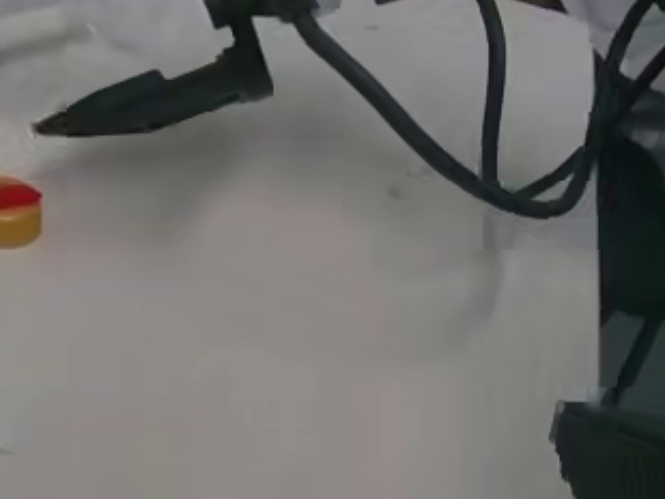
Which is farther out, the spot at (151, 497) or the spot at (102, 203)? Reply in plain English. The spot at (102, 203), by depth.
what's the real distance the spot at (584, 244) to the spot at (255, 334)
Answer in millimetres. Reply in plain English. 164 millimeters
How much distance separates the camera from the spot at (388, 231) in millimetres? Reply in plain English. About 349 millimeters.
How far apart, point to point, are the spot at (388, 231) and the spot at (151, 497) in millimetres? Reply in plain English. roughly 168 millimeters
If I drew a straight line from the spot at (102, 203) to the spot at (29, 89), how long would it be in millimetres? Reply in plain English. Roughly 81 millimeters in a straight line.
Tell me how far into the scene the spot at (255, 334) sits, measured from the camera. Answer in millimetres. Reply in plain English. Roughly 278 millimeters.
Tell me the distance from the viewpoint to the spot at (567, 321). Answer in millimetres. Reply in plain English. The depth is 330 millimeters.
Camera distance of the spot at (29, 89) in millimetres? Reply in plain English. Approximately 357 millimeters.
